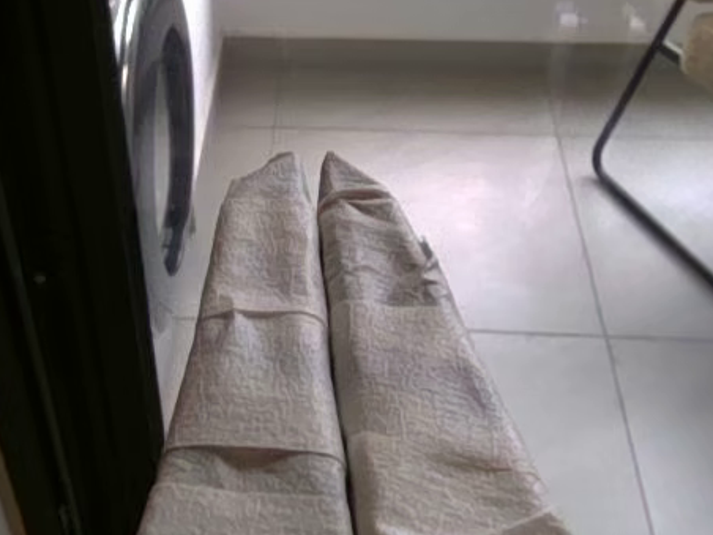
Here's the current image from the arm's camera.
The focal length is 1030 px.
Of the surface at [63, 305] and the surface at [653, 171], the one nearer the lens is the surface at [63, 305].
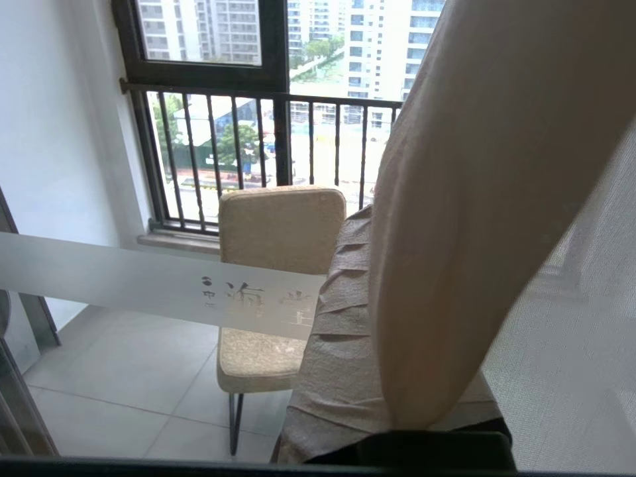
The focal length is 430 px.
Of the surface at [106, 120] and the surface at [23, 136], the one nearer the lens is the surface at [23, 136].
